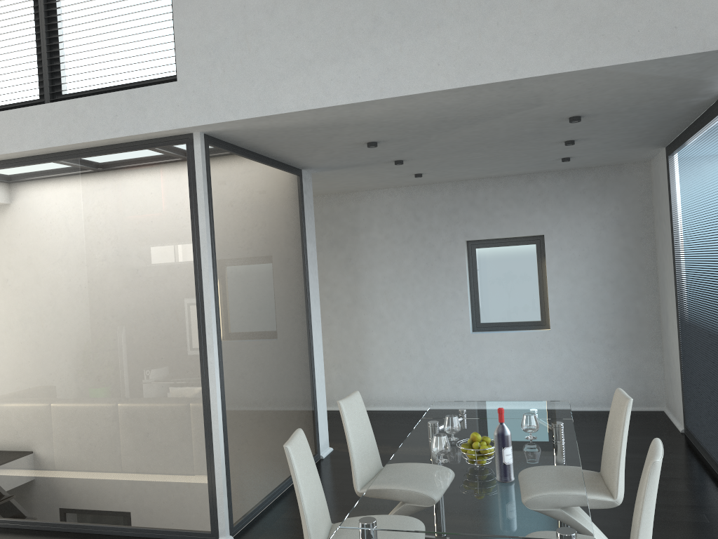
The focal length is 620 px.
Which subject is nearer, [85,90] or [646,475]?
[646,475]

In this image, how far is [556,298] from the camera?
704cm

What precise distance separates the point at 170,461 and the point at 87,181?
201 cm

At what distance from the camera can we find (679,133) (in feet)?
17.2

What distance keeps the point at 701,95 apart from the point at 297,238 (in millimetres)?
3300

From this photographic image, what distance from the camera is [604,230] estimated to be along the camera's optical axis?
689cm

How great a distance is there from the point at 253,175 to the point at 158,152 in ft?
2.74

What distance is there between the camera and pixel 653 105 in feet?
13.7

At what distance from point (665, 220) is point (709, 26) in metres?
3.33

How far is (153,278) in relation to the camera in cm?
420

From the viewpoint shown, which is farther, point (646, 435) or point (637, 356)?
point (637, 356)

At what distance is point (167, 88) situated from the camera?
397 centimetres

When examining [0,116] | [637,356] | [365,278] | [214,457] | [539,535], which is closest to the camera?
[539,535]

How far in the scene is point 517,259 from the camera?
290 inches

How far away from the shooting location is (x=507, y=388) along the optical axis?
23.7 feet

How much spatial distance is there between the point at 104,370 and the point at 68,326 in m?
0.42

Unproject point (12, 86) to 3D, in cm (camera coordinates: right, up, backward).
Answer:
(-252, 133, -453)

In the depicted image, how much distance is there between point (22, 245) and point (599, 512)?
14.6 feet

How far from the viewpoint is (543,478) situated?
9.16ft

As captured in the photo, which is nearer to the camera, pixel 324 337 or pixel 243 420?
pixel 243 420

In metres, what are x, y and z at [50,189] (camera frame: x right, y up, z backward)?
(-2.20, 0.57, -4.43)

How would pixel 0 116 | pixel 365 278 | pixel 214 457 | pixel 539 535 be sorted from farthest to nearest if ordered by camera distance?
pixel 365 278, pixel 0 116, pixel 214 457, pixel 539 535

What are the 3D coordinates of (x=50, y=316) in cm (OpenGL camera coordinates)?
(-221, -34, -445)
